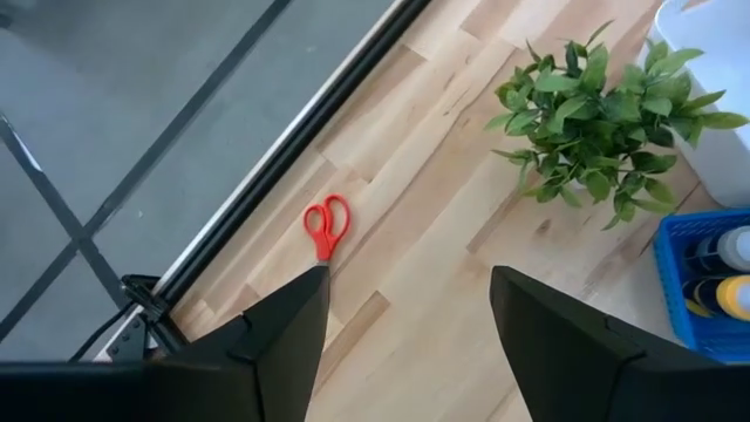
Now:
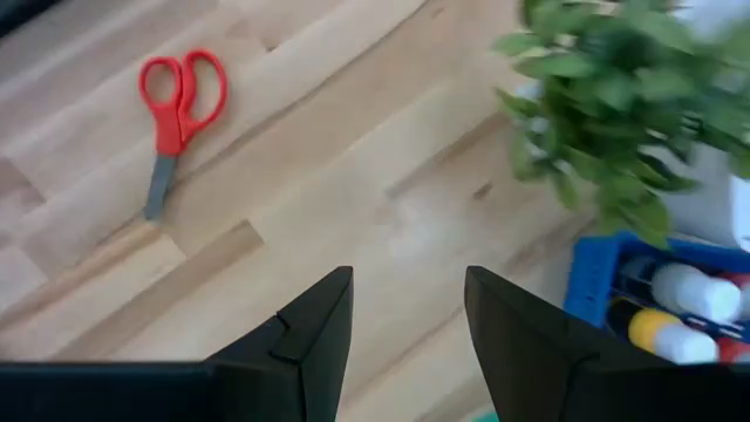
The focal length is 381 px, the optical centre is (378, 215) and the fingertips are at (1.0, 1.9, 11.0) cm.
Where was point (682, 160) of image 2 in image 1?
[664, 145]
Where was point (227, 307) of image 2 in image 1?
[375, 358]
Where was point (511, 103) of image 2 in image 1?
[510, 155]
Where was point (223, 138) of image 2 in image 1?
[352, 242]
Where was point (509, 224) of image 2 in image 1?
[577, 245]
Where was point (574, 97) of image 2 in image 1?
[544, 136]
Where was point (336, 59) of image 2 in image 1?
[409, 173]
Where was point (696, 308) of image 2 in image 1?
out of view
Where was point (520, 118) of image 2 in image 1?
[523, 162]
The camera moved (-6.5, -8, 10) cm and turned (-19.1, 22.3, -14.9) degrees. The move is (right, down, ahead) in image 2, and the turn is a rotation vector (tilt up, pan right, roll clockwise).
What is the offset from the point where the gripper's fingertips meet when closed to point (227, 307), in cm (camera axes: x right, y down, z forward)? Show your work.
Match in image 1: (375, 358)
Lens distortion: small
With the camera's turn undone = (375, 358) rotated by (19.1, -22.3, 14.9) degrees = (201, 206)
Parallax in y = 206 - 307 = -101 px
Pixels from centre = 206 - 215 = -9 px
Depth = (focal length * move down - pixels from centre * move ahead) / parallax = (381 * (-8) - (-9) * 10) / (-101) = (-3048 - (-90)) / (-101) = -2958 / (-101) = 29.3 cm
Right of the camera = (x - centre x) * depth / focal length = (227 - 378) * 29.3 / 381 = -11.6 cm
Down from the camera = (y - centre y) * depth / focal length = (307 - 215) * 29.3 / 381 = 7.1 cm
From the fingertips = (right, down, depth) - fingertips = (-11.6, 7.1, 29.3) - (1.0, 1.9, 11.0) = (-12.6, 5.2, 18.3) cm
Between the fingers? no
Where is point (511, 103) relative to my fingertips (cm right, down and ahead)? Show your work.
Match in image 1: (510, 155)
Lens distortion: small
With the camera's turn undone = (510, 155) rotated by (19.1, -22.3, 14.9) degrees = (391, 41)
Parallax in x = 391 - 511 = -120 px
Pixels from centre = 391 - 378 = 13 px
Depth = (focal length * move right - pixels from centre * move ahead) / parallax = (381 * (-6.5) - 13 * 10) / (-120) = (-2476.5 - 130) / (-120) = -2606.5 / (-120) = 21.7 cm
Right of the camera = (x - centre x) * depth / focal length = (511 - 378) * 21.7 / 381 = 7.6 cm
Down from the camera = (y - centre y) * depth / focal length = (103 - 215) * 21.7 / 381 = -6.4 cm
From the fingertips = (right, down, depth) - fingertips = (7.6, -6.4, 21.7) - (1.0, 1.9, 11.0) = (6.6, -8.3, 10.7) cm
Between the fingers? no
